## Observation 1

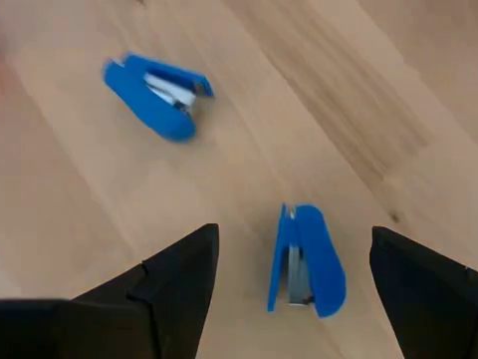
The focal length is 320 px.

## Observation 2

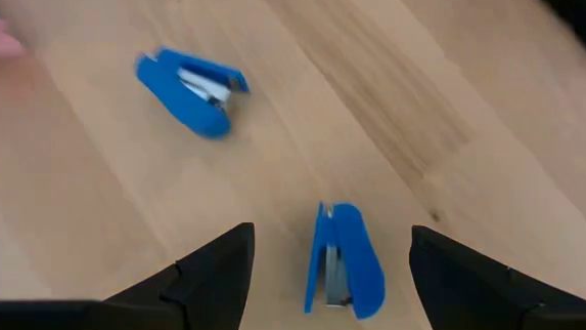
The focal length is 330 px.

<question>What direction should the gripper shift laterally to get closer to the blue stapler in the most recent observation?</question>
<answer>left</answer>
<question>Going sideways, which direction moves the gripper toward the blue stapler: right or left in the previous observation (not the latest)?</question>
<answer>left</answer>
